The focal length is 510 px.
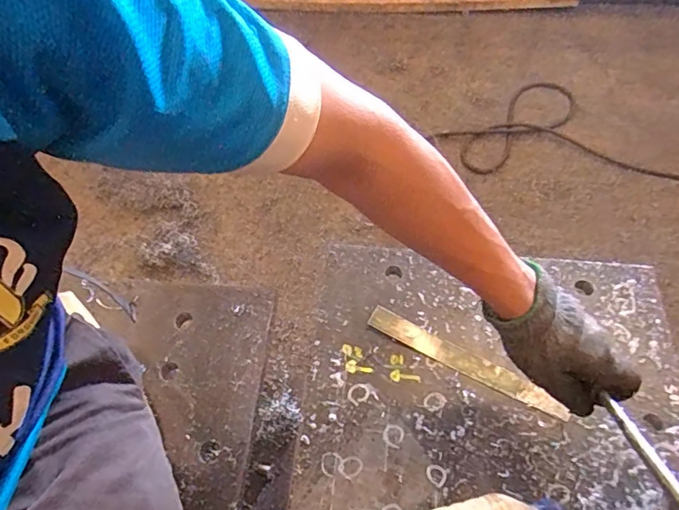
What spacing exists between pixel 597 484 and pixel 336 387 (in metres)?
0.327

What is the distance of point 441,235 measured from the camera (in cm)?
40.1

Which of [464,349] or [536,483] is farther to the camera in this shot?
[464,349]

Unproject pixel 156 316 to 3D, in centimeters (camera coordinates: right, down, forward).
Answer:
(-26.8, 9.0, 73.8)

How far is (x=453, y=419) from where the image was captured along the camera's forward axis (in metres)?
0.645

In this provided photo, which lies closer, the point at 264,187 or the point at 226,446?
the point at 226,446

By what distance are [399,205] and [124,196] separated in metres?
1.659

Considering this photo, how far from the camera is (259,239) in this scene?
5.707ft

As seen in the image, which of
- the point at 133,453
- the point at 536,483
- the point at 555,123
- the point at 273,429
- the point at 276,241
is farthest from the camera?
the point at 555,123

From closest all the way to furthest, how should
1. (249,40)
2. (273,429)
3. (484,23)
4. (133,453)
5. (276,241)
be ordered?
(249,40)
(133,453)
(273,429)
(276,241)
(484,23)

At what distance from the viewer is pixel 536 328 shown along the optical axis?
0.458 metres

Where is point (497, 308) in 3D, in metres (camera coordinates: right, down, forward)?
(0.141, 0.048, 0.457)

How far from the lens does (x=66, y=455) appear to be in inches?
14.19

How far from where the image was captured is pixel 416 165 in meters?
0.361

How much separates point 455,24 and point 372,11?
1.280 ft

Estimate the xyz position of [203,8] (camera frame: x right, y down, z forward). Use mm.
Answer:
(-63, -114, 234)

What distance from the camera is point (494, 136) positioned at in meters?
1.916

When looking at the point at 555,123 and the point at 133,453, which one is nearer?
the point at 133,453

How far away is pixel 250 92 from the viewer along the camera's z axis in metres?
0.265

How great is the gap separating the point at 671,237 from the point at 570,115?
62.7 centimetres

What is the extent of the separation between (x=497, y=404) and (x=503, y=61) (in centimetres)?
186.4

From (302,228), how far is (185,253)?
40.0 centimetres

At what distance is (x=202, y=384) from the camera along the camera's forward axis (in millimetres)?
676
